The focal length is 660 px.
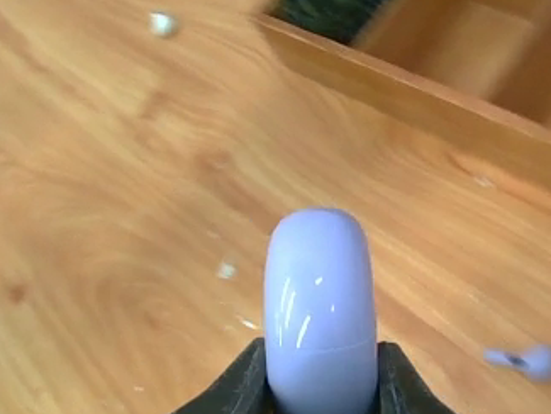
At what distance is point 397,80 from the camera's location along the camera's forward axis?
13.57 inches

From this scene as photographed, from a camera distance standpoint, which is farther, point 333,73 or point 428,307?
point 333,73

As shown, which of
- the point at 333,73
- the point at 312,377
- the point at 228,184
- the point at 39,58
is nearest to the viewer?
the point at 312,377

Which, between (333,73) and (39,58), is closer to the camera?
(333,73)

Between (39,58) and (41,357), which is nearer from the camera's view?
(41,357)

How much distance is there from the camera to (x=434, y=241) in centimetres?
34.3

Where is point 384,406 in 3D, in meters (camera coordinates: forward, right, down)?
(0.100, 0.017, 0.031)

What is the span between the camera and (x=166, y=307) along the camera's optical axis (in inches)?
16.16

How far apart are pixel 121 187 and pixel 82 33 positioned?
187 mm

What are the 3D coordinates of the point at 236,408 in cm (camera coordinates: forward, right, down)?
(10.2, -0.6, 3.1)

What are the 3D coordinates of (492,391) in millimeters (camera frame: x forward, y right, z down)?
(290, 100, 85)

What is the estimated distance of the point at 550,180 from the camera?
31.4 centimetres

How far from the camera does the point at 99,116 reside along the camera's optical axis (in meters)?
0.536

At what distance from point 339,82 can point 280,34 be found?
45mm

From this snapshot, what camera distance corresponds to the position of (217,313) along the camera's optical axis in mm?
390

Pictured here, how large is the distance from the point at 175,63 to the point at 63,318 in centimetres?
20.5

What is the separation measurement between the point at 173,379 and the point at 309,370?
0.287 metres

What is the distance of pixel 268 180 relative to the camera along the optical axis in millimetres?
420

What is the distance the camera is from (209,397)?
10.8 centimetres

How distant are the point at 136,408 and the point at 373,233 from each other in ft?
0.562

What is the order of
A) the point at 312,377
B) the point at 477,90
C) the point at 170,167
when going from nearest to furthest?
the point at 312,377 → the point at 477,90 → the point at 170,167

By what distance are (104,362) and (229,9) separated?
276 mm

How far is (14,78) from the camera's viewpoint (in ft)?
2.037
